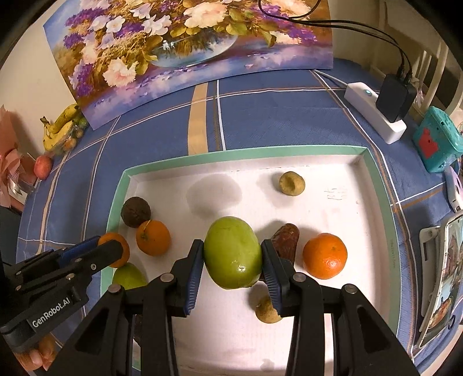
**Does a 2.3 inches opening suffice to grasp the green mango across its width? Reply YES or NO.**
YES

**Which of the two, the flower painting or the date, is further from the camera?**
flower painting

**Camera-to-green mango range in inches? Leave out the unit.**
3.8

